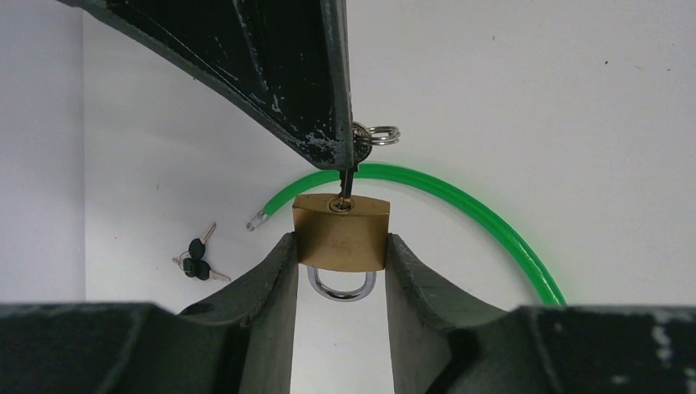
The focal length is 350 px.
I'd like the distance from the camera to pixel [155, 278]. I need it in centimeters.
44.8
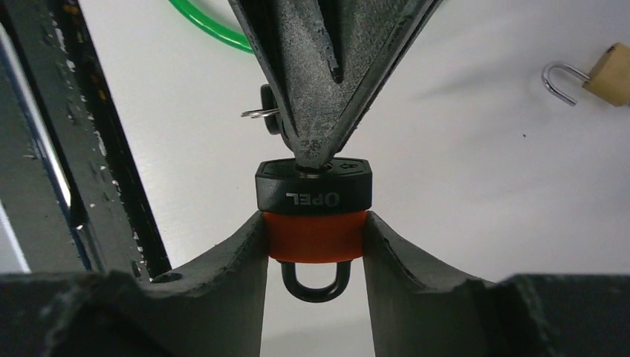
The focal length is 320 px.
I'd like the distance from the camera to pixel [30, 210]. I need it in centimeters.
30.5
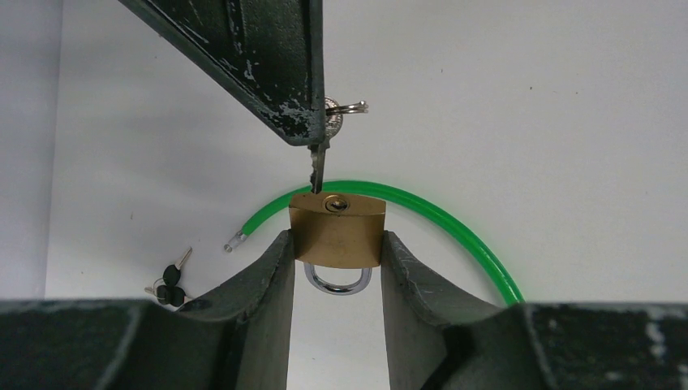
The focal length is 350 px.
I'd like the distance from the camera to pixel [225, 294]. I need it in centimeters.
8.1
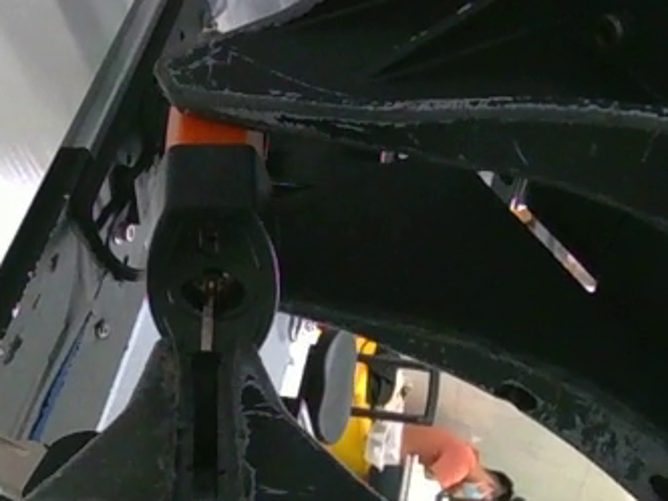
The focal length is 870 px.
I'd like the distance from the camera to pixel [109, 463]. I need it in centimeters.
8.7
